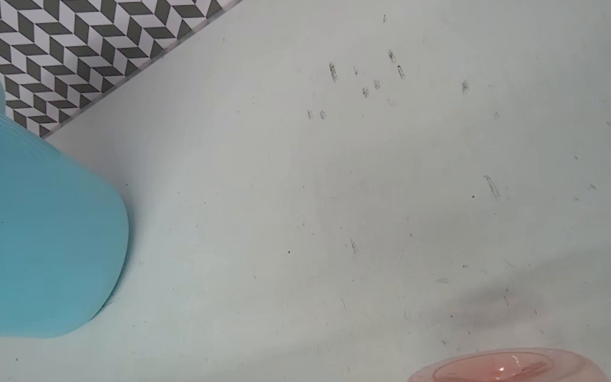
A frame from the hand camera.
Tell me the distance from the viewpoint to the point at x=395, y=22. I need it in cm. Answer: 35.2
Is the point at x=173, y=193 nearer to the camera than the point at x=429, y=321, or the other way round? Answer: point at x=429, y=321
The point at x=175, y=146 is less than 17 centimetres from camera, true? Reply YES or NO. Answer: NO.
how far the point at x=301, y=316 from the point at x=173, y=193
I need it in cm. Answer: 18.5
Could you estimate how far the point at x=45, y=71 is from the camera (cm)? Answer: 51.0
